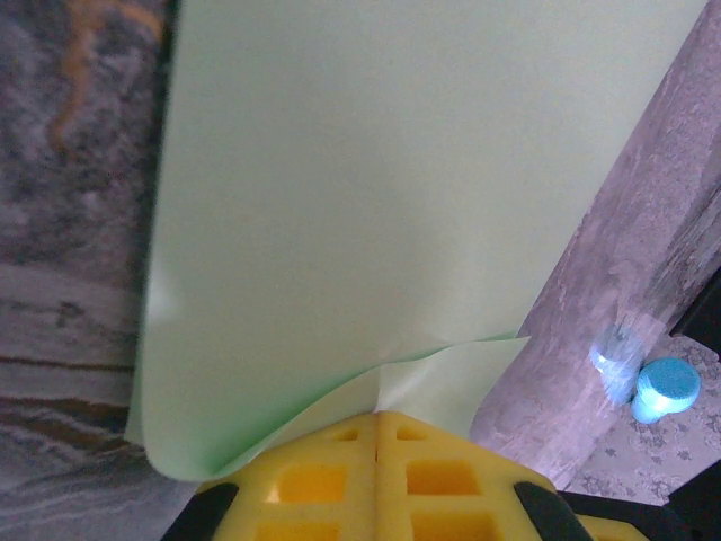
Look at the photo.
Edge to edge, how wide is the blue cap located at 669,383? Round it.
6 cm
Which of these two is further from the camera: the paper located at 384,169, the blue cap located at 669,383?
the blue cap
